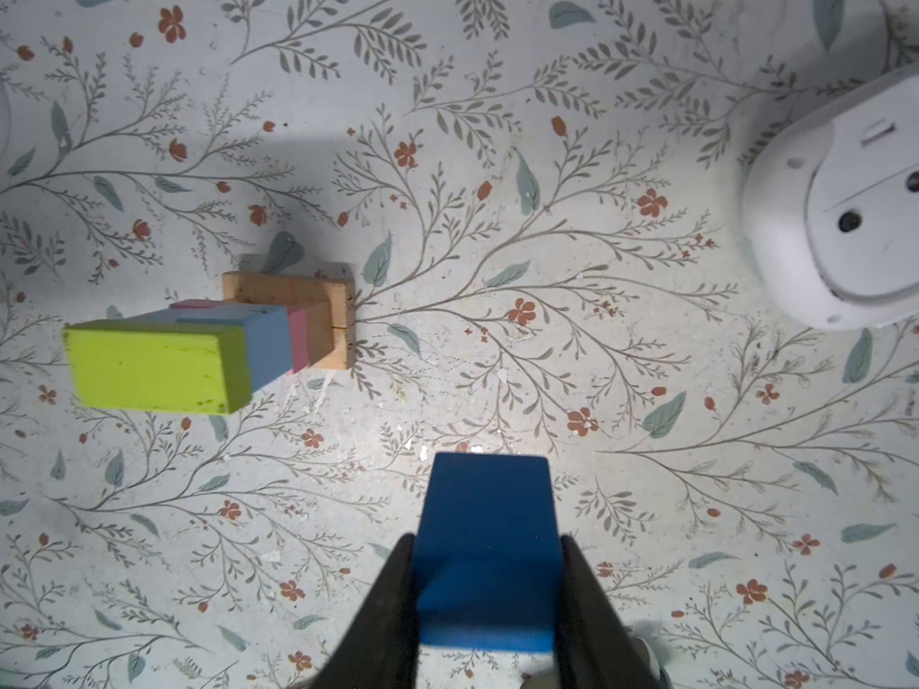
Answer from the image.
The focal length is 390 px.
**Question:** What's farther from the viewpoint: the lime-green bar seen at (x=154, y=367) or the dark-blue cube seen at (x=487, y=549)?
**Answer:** the lime-green bar

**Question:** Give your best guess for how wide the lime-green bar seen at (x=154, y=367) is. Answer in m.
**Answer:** Approximately 0.031 metres.

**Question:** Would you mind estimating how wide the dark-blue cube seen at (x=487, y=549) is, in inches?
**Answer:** Close to 1.2 inches.

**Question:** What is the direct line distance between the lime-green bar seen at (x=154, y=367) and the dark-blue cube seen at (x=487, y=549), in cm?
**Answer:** Around 14.1 centimetres.

